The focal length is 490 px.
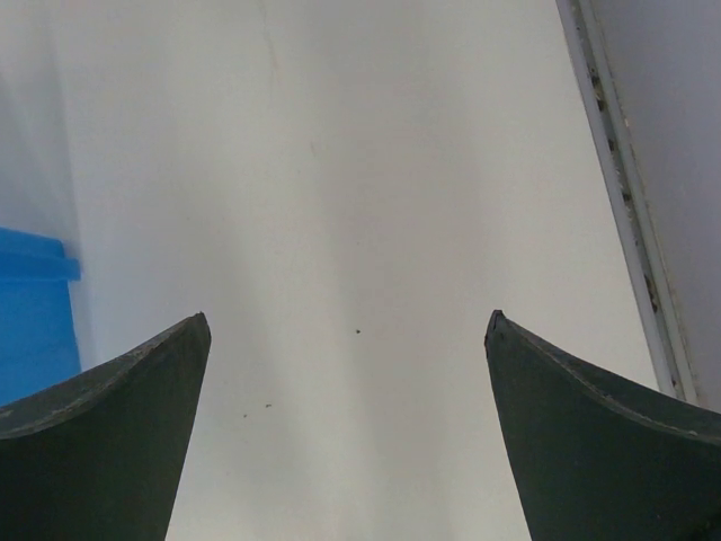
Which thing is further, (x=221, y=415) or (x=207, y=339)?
(x=221, y=415)

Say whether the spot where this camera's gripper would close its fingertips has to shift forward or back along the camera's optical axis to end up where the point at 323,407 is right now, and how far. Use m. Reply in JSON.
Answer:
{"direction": "forward", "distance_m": 0.203}

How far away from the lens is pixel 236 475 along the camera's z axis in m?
0.346

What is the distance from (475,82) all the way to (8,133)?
346mm

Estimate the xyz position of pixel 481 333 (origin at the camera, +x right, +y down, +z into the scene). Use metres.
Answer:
(0.090, 0.046, 0.361)

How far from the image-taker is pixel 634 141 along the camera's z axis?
37.8cm

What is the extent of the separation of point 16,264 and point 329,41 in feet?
0.846

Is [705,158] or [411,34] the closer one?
[705,158]

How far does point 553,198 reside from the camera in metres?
0.368

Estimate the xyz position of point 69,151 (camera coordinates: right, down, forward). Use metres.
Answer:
(-0.212, -0.086, 0.347)

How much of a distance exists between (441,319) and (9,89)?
357 mm

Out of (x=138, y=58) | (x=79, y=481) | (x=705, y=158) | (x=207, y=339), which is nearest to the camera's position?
(x=79, y=481)

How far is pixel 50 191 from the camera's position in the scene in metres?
0.345

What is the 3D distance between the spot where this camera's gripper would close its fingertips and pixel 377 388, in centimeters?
21.8

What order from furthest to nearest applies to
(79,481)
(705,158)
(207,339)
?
(705,158), (207,339), (79,481)

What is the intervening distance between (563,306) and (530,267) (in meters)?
0.039

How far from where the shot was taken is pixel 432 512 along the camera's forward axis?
0.355 m

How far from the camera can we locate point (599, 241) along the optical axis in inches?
14.54

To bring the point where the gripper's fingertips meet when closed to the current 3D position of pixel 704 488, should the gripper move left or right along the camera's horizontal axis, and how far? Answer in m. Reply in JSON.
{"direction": "right", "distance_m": 0.045}

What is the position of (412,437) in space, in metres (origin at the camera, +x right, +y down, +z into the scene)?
(0.038, 0.123, 0.356)

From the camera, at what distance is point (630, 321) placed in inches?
14.52

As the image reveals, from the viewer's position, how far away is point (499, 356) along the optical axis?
0.136 meters

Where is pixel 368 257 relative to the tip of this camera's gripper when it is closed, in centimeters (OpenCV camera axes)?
(1.0, -2.6, 20.8)

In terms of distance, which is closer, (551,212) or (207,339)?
(207,339)

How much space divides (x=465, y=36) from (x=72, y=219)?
321mm

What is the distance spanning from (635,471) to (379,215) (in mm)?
297

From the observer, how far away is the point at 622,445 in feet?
0.245
